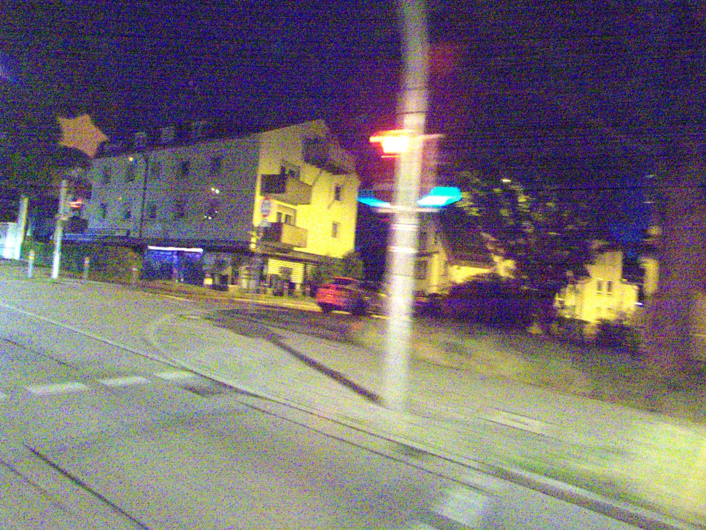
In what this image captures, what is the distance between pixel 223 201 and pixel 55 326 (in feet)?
65.2

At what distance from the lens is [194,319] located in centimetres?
977

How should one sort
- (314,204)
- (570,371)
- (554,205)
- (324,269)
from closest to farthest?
(570,371)
(554,205)
(324,269)
(314,204)

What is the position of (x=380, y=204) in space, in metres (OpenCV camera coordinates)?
(0.35, -0.74, 5.51)

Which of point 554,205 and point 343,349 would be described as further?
point 554,205

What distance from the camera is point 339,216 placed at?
3267 cm

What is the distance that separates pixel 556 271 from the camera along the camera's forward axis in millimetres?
17739

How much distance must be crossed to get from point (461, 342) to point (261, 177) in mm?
18724

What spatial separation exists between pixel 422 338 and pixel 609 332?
23.8 ft

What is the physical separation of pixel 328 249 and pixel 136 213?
14017mm

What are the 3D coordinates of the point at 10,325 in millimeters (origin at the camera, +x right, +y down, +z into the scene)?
(-5768, 978, 7430)

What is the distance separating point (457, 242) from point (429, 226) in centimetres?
453

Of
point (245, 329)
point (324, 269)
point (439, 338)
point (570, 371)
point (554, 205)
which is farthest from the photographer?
point (324, 269)

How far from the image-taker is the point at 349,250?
33926 mm

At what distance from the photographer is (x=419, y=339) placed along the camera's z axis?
948cm

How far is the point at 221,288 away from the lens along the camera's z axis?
1047 inches

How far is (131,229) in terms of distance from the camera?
31.9 meters

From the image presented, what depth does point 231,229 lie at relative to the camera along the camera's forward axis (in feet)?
86.4

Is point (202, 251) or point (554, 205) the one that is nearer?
point (554, 205)

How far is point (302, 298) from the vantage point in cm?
2536

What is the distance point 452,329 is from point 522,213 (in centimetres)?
826

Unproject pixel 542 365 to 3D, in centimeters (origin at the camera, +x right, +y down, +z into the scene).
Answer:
(364, 185, 824)

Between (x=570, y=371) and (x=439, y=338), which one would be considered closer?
(x=570, y=371)
